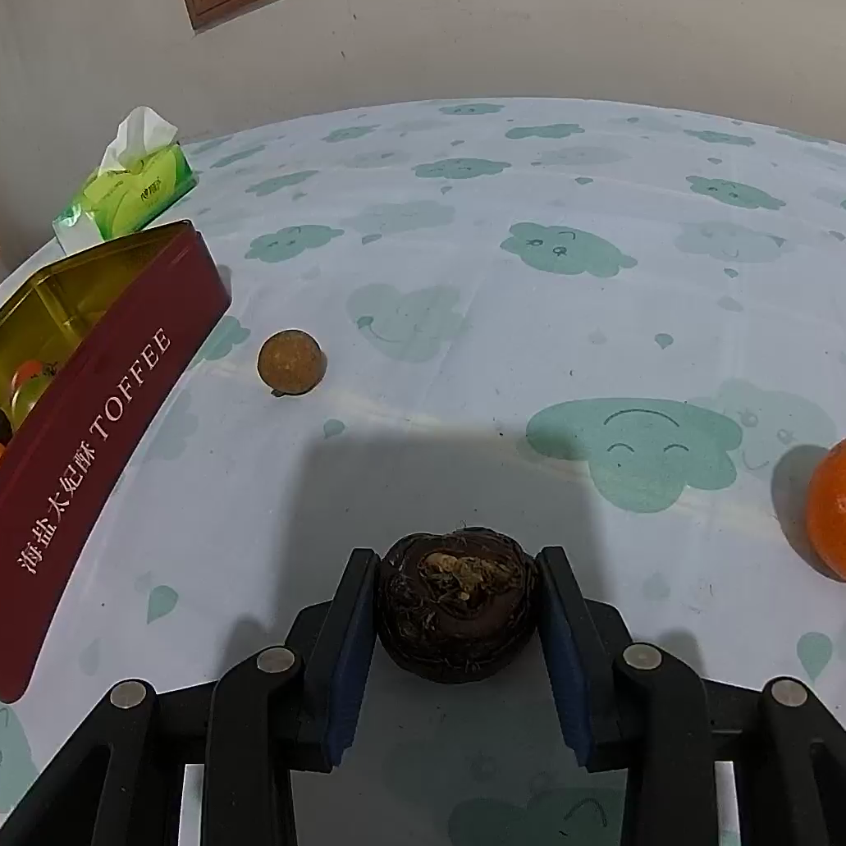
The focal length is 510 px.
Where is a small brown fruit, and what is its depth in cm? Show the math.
Position in the image: (294, 363)
Edge pixels: (266, 383), (315, 342)
Size in the image = sqrt((315 - 266)**2 + (383 - 342)**2) = 64 px
Real size ~ 2.4 cm
Depth = focal length * real size / size in the image = 510 * 2.4 / 64 = 19.1 cm
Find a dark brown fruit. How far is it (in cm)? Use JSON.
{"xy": [458, 601], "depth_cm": 9.8}
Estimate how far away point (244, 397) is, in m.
0.19
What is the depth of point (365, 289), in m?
0.23
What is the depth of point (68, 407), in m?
0.15
